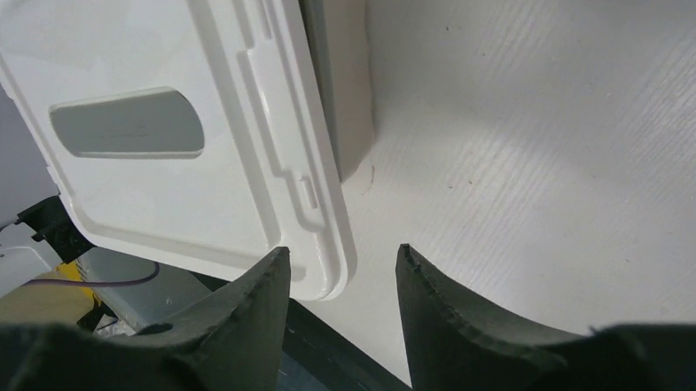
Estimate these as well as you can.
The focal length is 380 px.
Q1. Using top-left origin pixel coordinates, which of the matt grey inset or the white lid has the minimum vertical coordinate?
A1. The matt grey inset

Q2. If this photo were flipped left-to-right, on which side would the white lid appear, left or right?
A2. Right

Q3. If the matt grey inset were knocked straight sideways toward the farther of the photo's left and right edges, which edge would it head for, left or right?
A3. Right

